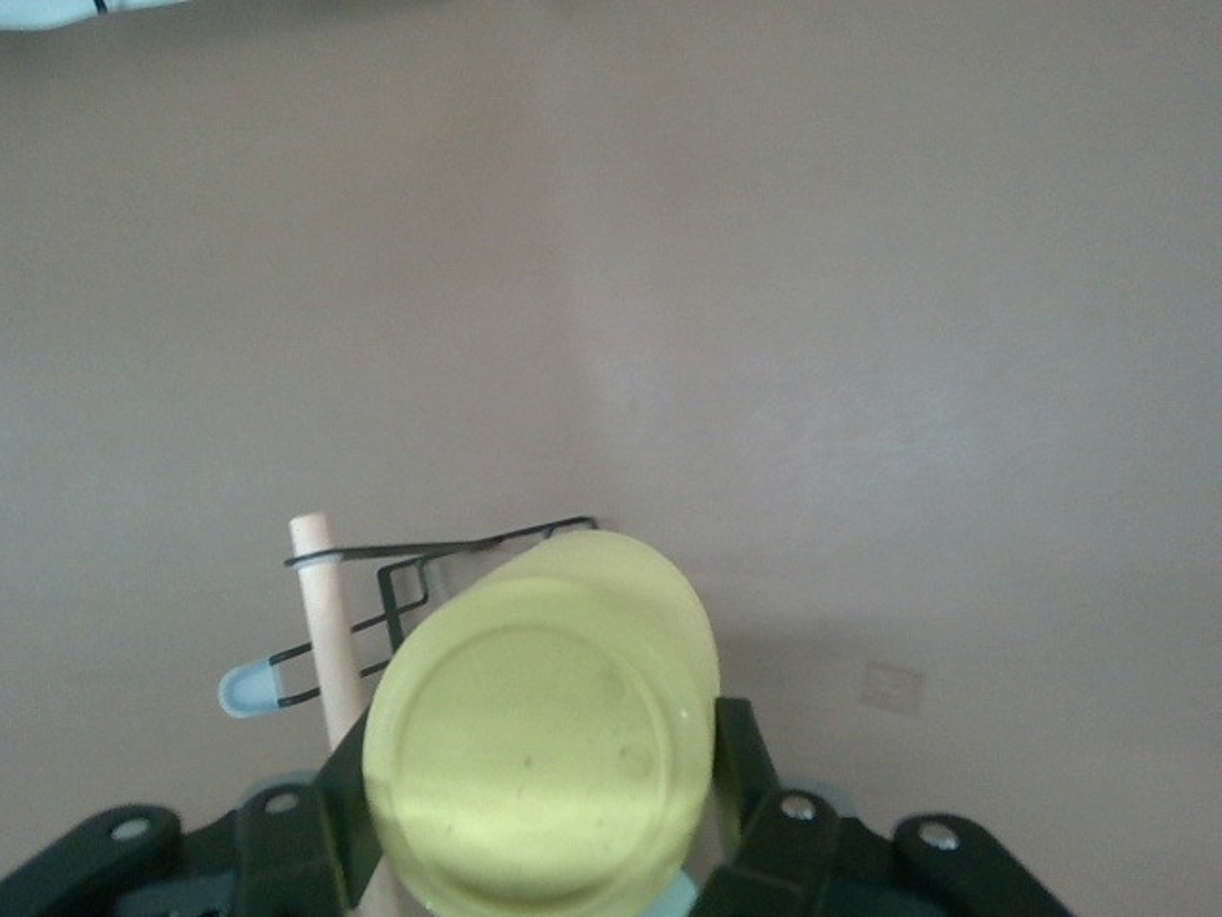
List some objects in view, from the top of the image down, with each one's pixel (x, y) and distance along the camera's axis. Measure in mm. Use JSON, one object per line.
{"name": "black wire rack", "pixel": [398, 616], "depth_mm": 424}
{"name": "light blue object", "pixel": [254, 688], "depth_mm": 275}

